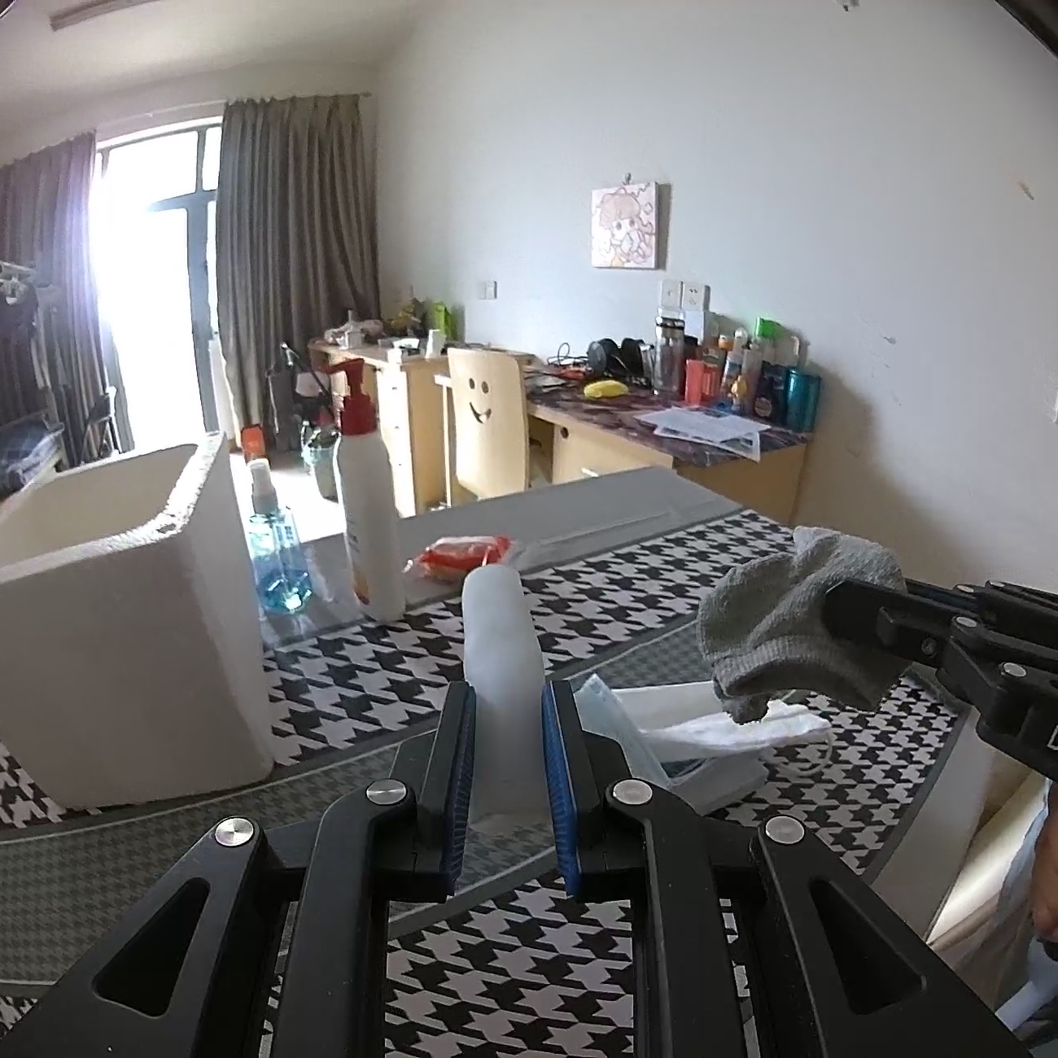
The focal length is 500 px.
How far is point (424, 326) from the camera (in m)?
2.596
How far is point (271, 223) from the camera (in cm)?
257.6
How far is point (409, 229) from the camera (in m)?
2.550
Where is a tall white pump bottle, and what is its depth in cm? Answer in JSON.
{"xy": [368, 513], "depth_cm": 34.0}
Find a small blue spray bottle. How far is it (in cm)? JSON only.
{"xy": [274, 545], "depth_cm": 36.2}
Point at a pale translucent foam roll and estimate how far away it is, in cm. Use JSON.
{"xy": [497, 642], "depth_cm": 14.1}
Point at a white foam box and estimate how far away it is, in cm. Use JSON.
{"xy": [105, 603], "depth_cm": 16.0}
